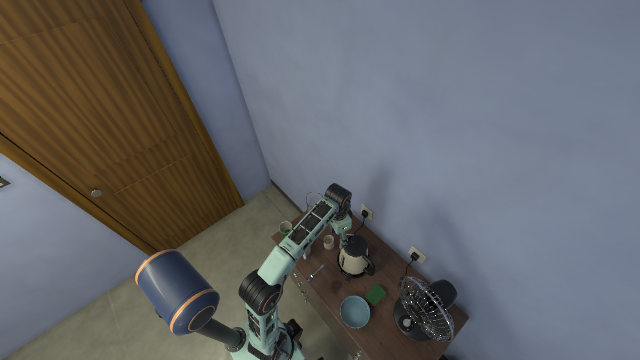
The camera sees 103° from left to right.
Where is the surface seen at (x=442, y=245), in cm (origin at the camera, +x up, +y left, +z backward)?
(-28.1, -52.6, -109.9)

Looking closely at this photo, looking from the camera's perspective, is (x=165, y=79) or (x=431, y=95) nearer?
(x=431, y=95)

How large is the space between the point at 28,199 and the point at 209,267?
4.213 feet

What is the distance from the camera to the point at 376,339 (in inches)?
46.65

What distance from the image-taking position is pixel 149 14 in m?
1.384

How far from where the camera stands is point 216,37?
1.665 meters

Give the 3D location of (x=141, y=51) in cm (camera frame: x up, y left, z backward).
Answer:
(71.7, 99.5, -142.8)

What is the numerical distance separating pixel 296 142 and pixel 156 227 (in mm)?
1454

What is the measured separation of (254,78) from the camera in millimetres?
1683

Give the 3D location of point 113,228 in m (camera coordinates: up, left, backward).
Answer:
(-0.362, 1.540, -1.910)

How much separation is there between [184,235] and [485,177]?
2.501 meters

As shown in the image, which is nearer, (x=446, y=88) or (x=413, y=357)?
(x=446, y=88)

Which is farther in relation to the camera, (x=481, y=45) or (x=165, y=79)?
(x=165, y=79)

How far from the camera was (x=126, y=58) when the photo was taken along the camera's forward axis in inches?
55.01

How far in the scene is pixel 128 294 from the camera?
7.290 ft

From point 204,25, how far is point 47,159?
1.174m

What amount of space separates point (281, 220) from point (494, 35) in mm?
2300

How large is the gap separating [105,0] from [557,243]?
203.9 centimetres

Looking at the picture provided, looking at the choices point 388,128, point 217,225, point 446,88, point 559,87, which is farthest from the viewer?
point 217,225

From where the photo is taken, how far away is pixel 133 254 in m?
2.211

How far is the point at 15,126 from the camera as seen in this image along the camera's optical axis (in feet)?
4.170

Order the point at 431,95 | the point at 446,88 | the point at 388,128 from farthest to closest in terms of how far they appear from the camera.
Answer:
the point at 388,128 → the point at 431,95 → the point at 446,88

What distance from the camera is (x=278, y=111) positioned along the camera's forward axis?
1673mm
